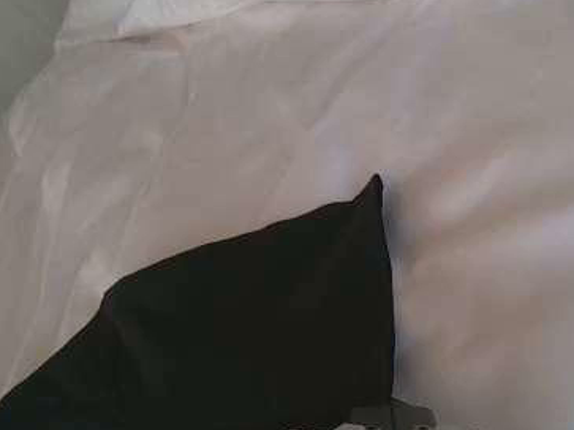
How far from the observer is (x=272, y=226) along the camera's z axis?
0.344m

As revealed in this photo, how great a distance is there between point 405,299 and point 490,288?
41 mm

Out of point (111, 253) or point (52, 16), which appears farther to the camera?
point (52, 16)

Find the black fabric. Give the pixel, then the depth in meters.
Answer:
(176, 413), 0.301 meters

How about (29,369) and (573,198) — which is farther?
(29,369)

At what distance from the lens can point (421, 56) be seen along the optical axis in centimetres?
36.5

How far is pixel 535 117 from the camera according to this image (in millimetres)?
267

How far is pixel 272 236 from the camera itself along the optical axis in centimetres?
33.7

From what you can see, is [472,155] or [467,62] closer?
[472,155]

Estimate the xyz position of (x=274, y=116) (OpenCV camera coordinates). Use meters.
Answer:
(-0.008, -0.066, 0.434)

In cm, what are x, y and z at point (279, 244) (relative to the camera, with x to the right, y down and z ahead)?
(-0.4, 1.6, 32.9)

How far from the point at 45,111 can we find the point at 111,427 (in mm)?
693

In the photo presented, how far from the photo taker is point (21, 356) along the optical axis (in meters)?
0.496

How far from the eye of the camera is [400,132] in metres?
0.331

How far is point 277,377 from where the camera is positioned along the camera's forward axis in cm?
27.3

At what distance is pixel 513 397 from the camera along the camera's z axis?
7.82 inches

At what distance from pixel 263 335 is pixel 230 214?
112 millimetres

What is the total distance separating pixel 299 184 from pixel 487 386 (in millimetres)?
183
